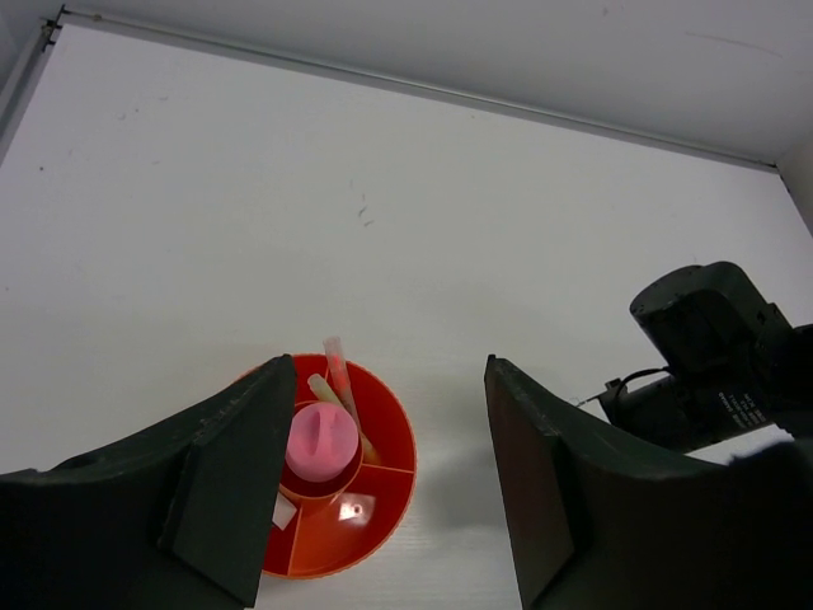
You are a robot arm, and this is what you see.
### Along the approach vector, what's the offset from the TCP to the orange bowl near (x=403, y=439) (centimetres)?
approximately 7.7 cm

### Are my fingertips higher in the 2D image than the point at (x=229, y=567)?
yes

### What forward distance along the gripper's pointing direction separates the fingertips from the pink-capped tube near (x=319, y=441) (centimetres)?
approximately 3.9 cm

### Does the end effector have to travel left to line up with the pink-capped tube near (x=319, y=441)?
yes

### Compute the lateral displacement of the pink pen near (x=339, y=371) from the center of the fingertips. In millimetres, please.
44 mm left

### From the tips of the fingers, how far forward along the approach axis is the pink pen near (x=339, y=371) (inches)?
approximately 4.5 in

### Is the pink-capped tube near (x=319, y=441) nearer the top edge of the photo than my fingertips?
no

